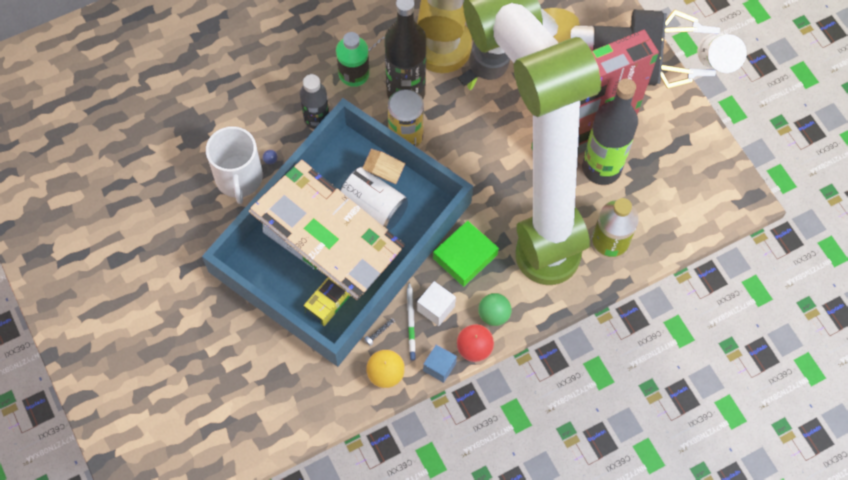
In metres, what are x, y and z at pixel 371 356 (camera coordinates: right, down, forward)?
(-0.091, 0.202, 2.192)

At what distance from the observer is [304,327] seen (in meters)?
2.18

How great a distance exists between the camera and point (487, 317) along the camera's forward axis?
2220 mm

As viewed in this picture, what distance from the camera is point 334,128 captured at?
2.38 metres

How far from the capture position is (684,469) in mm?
2993

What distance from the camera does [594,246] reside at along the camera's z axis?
7.564 ft

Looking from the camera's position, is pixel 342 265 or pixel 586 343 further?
pixel 586 343

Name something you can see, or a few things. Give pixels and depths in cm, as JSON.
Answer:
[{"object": "pen", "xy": [411, 323], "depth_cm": 225.2}]

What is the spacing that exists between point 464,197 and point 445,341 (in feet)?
0.86

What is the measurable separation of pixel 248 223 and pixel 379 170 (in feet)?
0.84

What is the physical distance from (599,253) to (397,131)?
43.2cm

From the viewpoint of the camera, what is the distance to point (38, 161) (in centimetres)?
238.3

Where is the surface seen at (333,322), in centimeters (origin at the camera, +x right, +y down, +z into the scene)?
(-16.1, 14.7, 225.8)

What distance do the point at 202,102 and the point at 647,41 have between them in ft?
2.81

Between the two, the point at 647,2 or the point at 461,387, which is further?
the point at 647,2

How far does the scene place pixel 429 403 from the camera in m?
3.05

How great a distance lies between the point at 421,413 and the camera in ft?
9.98

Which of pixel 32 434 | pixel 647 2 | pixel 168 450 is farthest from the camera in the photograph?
pixel 647 2
